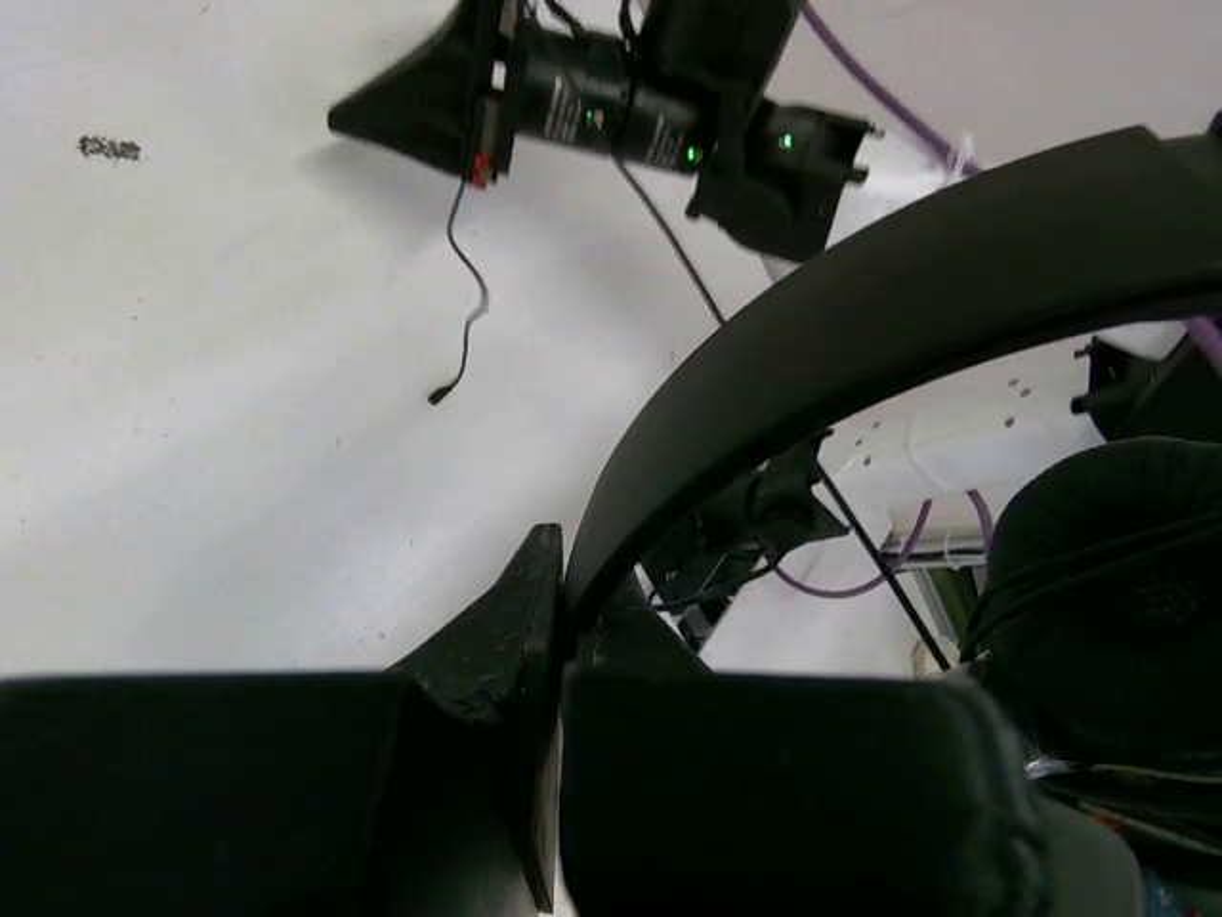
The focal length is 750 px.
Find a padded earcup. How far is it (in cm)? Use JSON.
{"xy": [1096, 621], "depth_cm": 14.8}
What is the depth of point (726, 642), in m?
0.690
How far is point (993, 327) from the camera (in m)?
0.060
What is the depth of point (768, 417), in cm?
7.2
